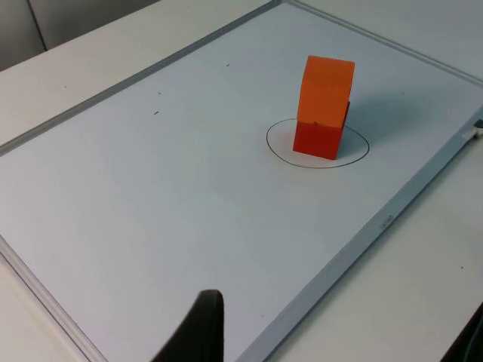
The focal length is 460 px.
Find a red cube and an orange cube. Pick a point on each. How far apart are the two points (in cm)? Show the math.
Red cube: pixel (317, 138), depth ≈ 51.6 cm
Orange cube: pixel (326, 90), depth ≈ 46.9 cm
Difference across the image ≈ 4.4 cm
Depth difference = 51.6 - 46.9 = 4.7 cm
Total distance = √(difference across the image² + depth difference²) = √(4.4² + 4.7²) = 6.4 cm
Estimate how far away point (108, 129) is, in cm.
57.5
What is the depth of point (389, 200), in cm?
49.7
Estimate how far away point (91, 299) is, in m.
0.42
